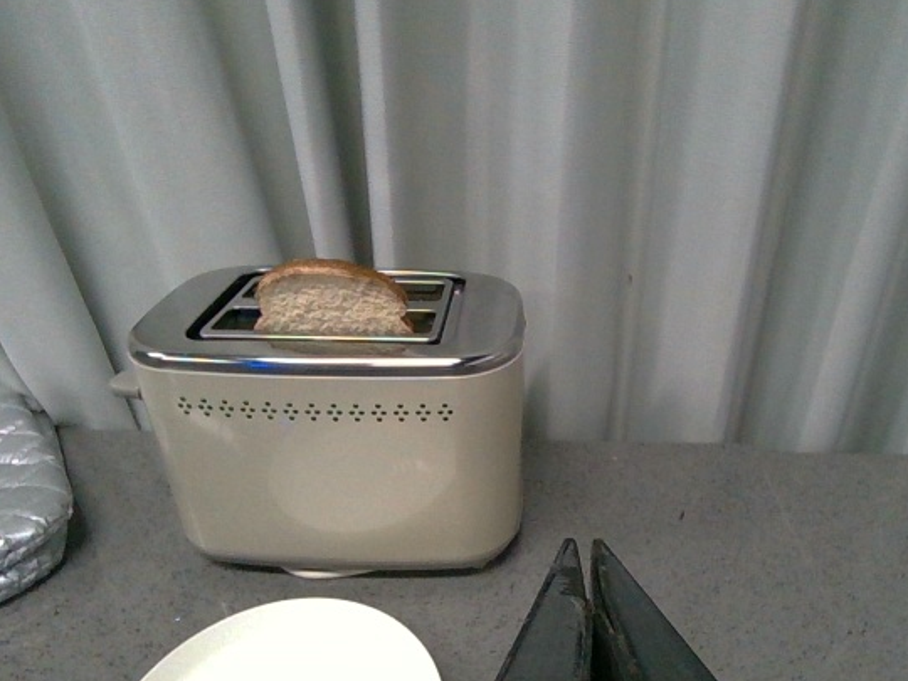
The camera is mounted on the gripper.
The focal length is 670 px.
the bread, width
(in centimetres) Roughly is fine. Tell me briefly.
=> For the bread, the width is 5 centimetres.
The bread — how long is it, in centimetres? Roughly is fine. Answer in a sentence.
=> Measured along its longest side, the bread is about 9 centimetres.
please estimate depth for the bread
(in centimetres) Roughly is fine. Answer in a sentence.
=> From the look of it, the bread is 41 centimetres from the camera.
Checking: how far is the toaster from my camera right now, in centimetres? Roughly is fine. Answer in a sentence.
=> In camera coordinates, the toaster has a depth of 42 centimetres.
